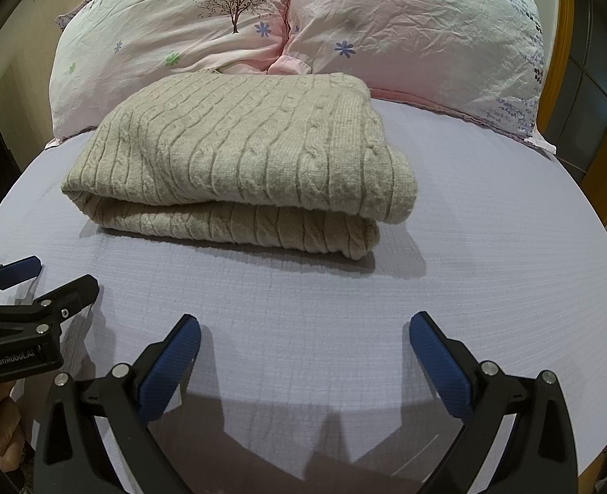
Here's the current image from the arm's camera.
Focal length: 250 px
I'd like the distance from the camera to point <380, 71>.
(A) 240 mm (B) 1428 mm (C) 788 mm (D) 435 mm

(A) 240 mm

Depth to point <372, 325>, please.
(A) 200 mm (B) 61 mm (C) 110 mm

(C) 110 mm

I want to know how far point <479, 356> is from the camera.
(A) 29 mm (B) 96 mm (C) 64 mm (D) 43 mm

(B) 96 mm

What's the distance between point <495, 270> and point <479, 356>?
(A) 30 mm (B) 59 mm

(B) 59 mm

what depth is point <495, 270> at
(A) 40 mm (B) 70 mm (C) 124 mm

(C) 124 mm

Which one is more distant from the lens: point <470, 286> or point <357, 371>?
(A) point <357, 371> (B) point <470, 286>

(B) point <470, 286>

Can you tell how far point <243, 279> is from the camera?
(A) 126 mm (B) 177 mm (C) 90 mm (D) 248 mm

(A) 126 mm

